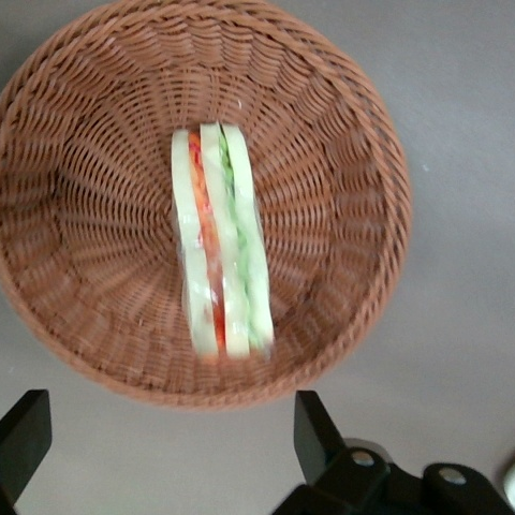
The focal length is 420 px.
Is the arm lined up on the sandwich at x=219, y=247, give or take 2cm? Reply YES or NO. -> NO.
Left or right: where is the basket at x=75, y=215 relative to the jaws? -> Left.
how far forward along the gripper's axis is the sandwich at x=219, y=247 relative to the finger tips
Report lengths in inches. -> 3.6in.
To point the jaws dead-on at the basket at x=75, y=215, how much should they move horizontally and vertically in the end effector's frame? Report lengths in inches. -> Left by 3.6in, up by 2.4in.
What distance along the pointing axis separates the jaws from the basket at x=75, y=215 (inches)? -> 7.1in.
